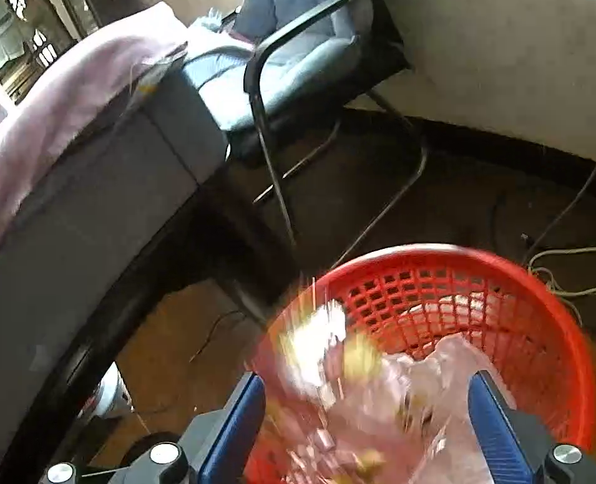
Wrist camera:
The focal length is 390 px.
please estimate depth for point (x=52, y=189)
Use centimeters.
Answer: 18.4
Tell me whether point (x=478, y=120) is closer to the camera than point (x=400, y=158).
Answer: Yes
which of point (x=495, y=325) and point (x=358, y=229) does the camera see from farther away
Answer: point (x=358, y=229)
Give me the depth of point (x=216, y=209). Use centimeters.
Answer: 29.5
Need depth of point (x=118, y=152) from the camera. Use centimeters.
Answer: 21.1
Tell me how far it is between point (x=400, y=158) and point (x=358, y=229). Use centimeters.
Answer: 31.3
